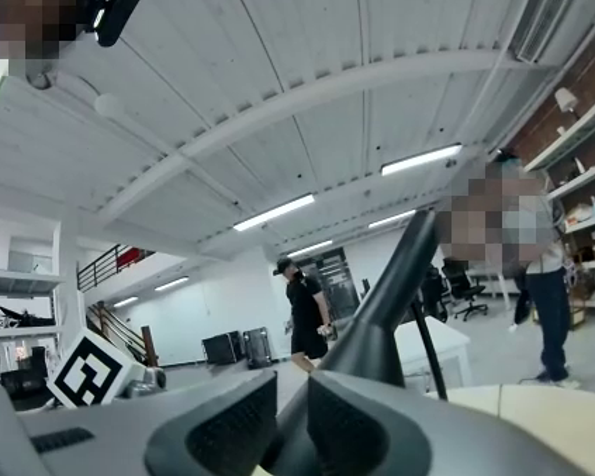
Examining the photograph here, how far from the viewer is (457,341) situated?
0.858 metres

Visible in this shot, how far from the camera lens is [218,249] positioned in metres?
4.324

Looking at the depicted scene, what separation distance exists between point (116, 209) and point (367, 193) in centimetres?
396.3

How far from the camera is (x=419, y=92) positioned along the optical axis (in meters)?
1.898

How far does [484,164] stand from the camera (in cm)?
310.4

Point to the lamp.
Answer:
[383,311]

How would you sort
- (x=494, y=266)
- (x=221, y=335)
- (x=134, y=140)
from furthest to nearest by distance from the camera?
(x=221, y=335) → (x=494, y=266) → (x=134, y=140)

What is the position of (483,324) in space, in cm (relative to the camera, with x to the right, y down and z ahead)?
(284.7, 122.4, 243.1)

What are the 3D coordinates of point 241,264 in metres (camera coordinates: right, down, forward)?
(-1.200, 0.542, 4.392)

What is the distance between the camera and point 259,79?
1.503 metres

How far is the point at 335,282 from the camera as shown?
177.79 inches

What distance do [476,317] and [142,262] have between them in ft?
21.999

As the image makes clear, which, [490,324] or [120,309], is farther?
[120,309]

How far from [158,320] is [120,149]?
14.114 ft

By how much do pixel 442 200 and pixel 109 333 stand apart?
8.569m

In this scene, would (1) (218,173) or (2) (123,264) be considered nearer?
(1) (218,173)

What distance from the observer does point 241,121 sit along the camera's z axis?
67.48 inches

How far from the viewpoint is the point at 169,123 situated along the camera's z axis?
1.582 meters
